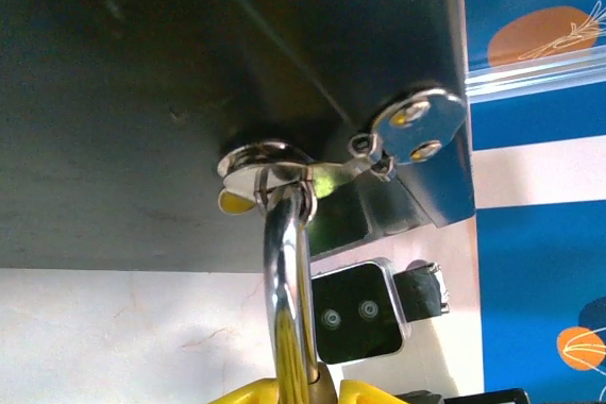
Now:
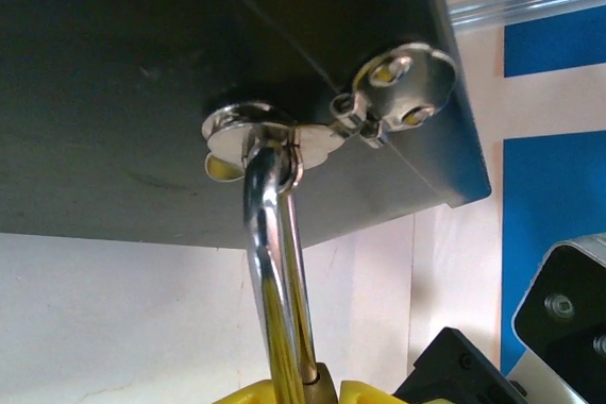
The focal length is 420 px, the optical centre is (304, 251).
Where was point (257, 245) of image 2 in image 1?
moved
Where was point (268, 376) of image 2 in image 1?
out of view
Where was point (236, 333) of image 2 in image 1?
out of view
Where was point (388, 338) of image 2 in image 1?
out of view
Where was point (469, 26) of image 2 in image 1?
hidden
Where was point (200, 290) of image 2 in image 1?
out of view
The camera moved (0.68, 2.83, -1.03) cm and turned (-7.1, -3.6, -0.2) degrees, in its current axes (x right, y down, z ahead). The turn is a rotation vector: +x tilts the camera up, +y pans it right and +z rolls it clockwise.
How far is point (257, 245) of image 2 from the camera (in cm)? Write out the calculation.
In image 1: it moved, so can't triangulate
Depth ≈ 6.4 cm
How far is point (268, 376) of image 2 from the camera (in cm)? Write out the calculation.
In image 1: out of view, so can't triangulate
Depth ≈ 26.1 cm
